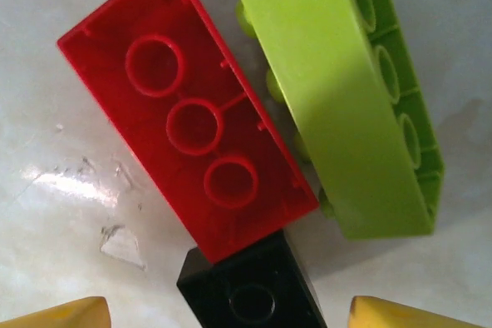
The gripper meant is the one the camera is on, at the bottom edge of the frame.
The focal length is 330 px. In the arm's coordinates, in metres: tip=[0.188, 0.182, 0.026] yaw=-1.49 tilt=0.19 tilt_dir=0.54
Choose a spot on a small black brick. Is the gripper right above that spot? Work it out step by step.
Small black brick: at (253, 305)
Spot straight below the gripper: (230, 312)
Offset right in the picture ≈ 0.006 m
Offset up in the picture ≈ 0.004 m
Picture right, in the arm's axes = (cos(yaw), sin(yaw)) = (cos(-1.49), sin(-1.49)) = (0.081, -0.997)
Picture up, in the arm's axes = (-sin(yaw), cos(yaw)) = (0.997, 0.081)
Move = offset right × picture right + offset up × picture up = 0.006 × (0.081, -0.997) + 0.004 × (0.997, 0.081) = (0.004, -0.006) m
Target = tip + move = (0.188, 0.182) + (0.004, -0.006) = (0.192, 0.176) m
Length of the move = √(0.004² + (-0.006)²) = 0.007 m
Lined up (within 0.02 m)? 0.007 < 0.02, so yes
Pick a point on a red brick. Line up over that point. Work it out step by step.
Red brick: at (186, 123)
Spot straight below the gripper: (230, 312)
Offset right in the picture ≈ -0.011 m
Offset up in the picture ≈ 0.053 m
Picture right, in the arm's axes = (cos(yaw), sin(yaw)) = (cos(-1.49), sin(-1.49)) = (0.081, -0.997)
Picture up, in the arm's axes = (-sin(yaw), cos(yaw)) = (0.997, 0.081)
Move = offset right × picture right + offset up × picture up = -0.011 × (0.081, -0.997) + 0.053 × (0.997, 0.081) = (0.052, 0.015) m
Target = tip + move = (0.188, 0.182) + (0.052, 0.015) = (0.240, 0.197) m
Length of the move = √(0.052² + 0.015²) = 0.054 m
Lined up already (within 0.02 m)? 0.054 ≥ 0.02, so no
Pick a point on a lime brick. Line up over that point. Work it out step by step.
Lime brick: at (352, 101)
Spot straight below the gripper: (230, 312)
Offset right in the picture ≈ 0.025 m
Offset up in the picture ≈ 0.058 m
Picture right, in the arm's axes = (cos(yaw), sin(yaw)) = (cos(-1.49), sin(-1.49)) = (0.081, -0.997)
Picture up, in the arm's axes = (-sin(yaw), cos(yaw)) = (0.997, 0.081)
Move = offset right × picture right + offset up × picture up = 0.025 × (0.081, -0.997) + 0.058 × (0.997, 0.081) = (0.060, -0.020) m
Target = tip + move = (0.188, 0.182) + (0.060, -0.020) = (0.248, 0.162) m
Length of the move = √(0.060² + (-0.020)²) = 0.063 m
Lined up already (within 0.02 m)? 0.063 ≥ 0.02, so no
